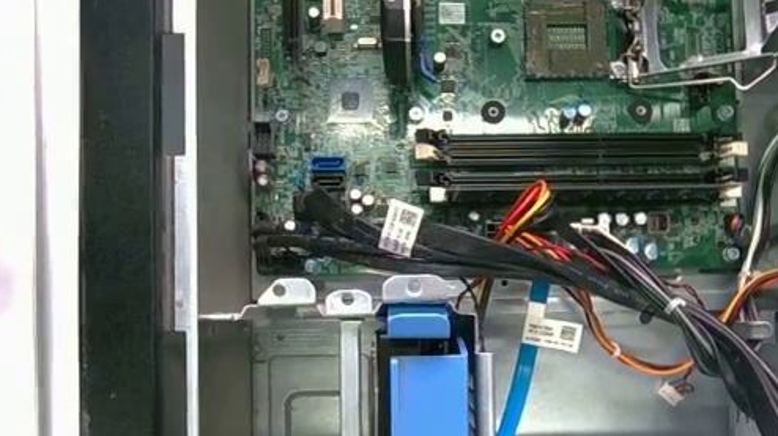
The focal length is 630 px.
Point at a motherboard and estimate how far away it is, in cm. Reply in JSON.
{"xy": [454, 57], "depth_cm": 31.4}
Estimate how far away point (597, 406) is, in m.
0.325
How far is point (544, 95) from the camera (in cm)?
31.4
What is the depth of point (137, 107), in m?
0.152
